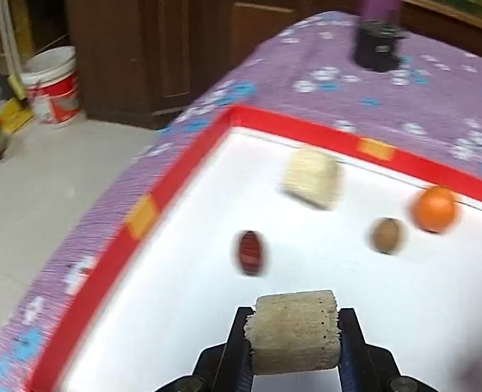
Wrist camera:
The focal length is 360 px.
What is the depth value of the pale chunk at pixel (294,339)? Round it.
about 10 centimetres
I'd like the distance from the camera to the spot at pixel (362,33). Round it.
about 41 centimetres
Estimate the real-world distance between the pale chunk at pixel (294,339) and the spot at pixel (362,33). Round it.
about 43 centimetres
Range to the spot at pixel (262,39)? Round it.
about 131 centimetres
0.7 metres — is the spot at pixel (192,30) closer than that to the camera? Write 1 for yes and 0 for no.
0
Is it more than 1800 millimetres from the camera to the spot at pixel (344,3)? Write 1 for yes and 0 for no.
0
